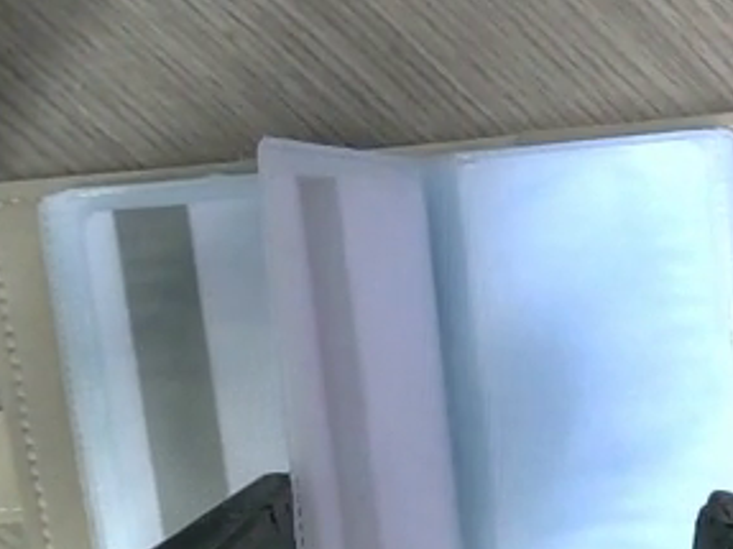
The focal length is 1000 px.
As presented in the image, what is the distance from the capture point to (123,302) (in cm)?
18.9

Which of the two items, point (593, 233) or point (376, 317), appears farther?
point (593, 233)

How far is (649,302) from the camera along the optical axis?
196 mm

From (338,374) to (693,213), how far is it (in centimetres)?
8.7

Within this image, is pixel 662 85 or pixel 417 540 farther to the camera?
pixel 662 85

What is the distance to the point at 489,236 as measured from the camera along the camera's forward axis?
19.5 cm

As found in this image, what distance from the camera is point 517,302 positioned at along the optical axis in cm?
19.5

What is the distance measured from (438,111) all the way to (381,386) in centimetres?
6.1

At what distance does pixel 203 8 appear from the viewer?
198 millimetres

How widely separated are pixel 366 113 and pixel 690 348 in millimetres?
80

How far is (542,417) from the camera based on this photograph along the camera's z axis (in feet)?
0.64

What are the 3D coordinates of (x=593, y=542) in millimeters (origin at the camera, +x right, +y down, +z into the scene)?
(46, 55, 196)

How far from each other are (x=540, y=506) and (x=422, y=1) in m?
0.10

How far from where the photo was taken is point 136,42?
0.20m

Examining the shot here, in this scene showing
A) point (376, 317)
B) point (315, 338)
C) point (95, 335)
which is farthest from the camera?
point (95, 335)

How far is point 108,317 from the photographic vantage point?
189mm

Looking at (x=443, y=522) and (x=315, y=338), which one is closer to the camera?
(x=315, y=338)

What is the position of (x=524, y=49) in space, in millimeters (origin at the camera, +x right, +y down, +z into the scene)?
(32, -44, 201)

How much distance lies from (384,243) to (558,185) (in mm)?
42

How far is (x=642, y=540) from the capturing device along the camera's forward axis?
0.646ft

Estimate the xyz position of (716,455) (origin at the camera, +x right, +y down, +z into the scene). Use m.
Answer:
(0.073, 0.037, 0.198)

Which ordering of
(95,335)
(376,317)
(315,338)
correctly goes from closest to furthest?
1. (315,338)
2. (376,317)
3. (95,335)

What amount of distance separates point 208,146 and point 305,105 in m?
0.02
